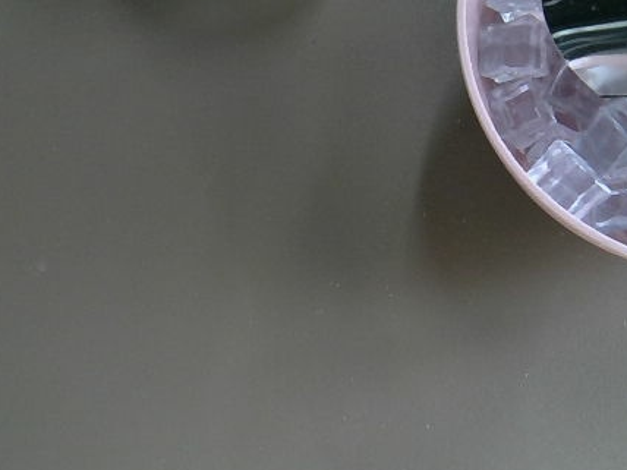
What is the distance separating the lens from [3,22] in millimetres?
411

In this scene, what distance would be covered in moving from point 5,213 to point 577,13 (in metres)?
0.313

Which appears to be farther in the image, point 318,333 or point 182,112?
point 182,112

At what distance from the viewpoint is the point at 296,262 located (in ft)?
1.161

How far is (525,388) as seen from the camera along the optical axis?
1.054 feet

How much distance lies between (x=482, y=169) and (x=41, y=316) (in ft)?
0.821

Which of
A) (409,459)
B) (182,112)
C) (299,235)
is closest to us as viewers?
(409,459)

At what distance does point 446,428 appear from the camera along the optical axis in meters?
0.326

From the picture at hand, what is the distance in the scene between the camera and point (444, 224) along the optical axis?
34.2 cm

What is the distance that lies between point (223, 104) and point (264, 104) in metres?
0.023

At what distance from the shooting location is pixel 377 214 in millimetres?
349

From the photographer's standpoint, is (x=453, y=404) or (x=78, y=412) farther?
(x=78, y=412)

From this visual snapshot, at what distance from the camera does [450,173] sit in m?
0.345

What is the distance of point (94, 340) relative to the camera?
0.369 metres

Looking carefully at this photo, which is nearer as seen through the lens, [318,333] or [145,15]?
[318,333]

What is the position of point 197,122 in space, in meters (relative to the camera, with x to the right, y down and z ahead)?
(-0.063, -0.061, 0.377)

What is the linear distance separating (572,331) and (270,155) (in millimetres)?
178

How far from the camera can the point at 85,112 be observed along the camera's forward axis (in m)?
0.392

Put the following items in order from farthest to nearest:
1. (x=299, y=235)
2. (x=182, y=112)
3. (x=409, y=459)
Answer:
1. (x=182, y=112)
2. (x=299, y=235)
3. (x=409, y=459)

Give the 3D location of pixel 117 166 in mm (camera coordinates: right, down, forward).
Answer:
(-108, -38, 383)

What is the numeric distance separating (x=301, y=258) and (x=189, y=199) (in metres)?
0.070

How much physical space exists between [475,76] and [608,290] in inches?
5.23

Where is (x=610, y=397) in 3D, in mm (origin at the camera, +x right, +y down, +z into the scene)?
(141, 77, 313)
